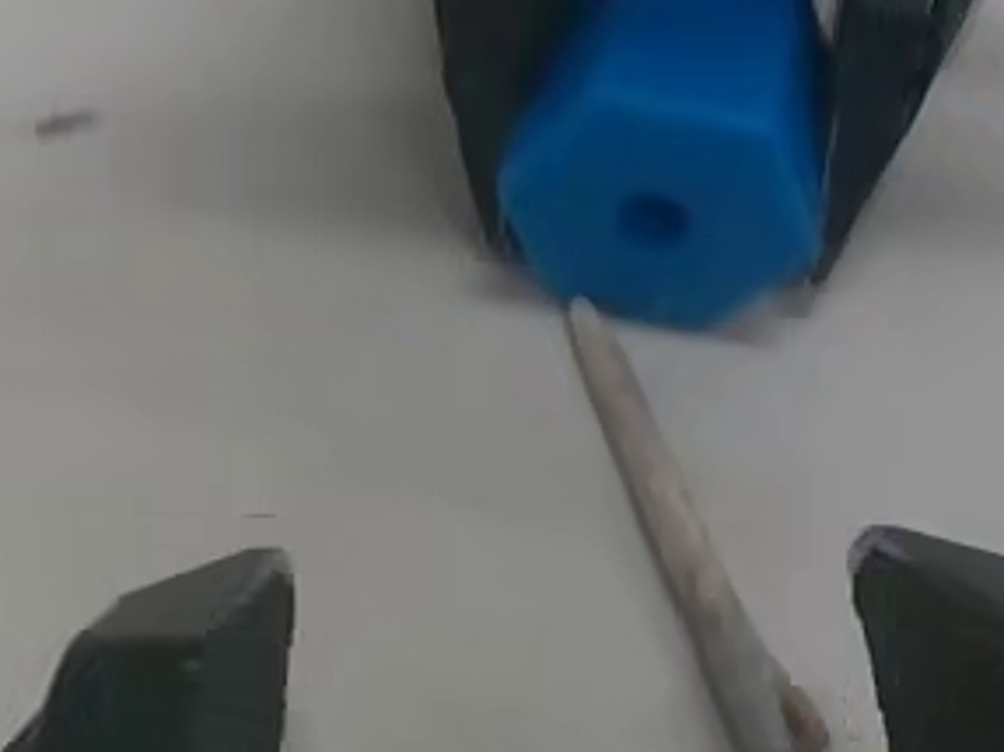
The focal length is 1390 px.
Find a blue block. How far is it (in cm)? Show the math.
Pixel: (659, 166)
Opposite edges: (538, 97), (822, 156)
Apparent span = sqrt((822 - 538)**2 + (156 - 97)**2) = 290 px
Real span ~ 2.8 cm
Distance = focal length * real span / apparent span = 1390 * 2.8 / 290 = 13.4 cm
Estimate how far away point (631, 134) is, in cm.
12.6
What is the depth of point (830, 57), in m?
0.144
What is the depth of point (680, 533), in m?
0.128
